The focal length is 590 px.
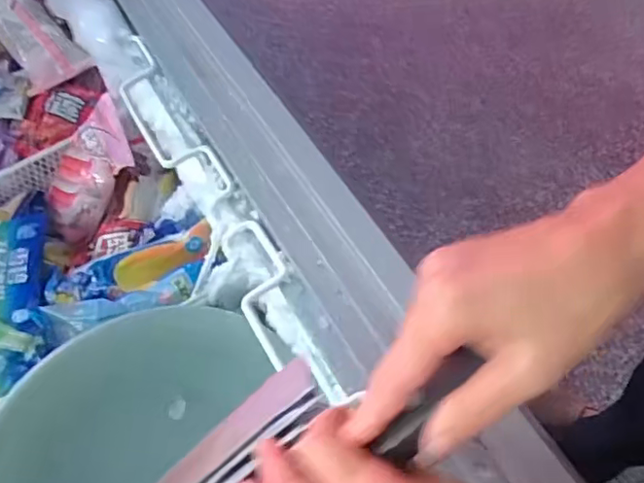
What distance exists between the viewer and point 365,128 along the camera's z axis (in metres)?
1.573

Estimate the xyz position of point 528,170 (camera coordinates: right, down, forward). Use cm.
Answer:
(55.0, -18.9, 152.2)

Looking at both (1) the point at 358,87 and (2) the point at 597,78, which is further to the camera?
(2) the point at 597,78

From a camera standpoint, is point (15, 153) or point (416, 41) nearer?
point (15, 153)

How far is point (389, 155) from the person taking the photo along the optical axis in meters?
1.559

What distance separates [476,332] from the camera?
0.240 metres

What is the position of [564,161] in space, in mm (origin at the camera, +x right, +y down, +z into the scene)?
(685, -225, 1606)

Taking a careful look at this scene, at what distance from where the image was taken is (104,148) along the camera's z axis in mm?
641

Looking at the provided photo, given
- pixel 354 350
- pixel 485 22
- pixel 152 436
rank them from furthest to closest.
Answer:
1. pixel 485 22
2. pixel 152 436
3. pixel 354 350

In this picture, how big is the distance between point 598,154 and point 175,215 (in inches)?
55.45

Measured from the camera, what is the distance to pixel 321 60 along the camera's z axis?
1.647 metres

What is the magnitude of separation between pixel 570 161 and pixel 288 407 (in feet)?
4.919

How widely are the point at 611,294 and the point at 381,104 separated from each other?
1416 mm

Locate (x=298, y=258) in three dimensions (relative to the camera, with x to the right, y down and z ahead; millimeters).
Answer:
(-18, 13, 465)

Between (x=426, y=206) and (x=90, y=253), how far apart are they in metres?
0.942

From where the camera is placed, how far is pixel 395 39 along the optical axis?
5.252 feet

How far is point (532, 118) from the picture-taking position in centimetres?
157.2

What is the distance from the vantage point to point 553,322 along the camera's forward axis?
23.0 centimetres

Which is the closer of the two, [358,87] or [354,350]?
[354,350]

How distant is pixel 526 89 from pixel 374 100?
429 millimetres

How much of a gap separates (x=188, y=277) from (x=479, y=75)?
1.231 meters

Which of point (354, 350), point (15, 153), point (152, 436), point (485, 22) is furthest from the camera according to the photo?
point (485, 22)

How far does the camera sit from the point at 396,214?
1.458m
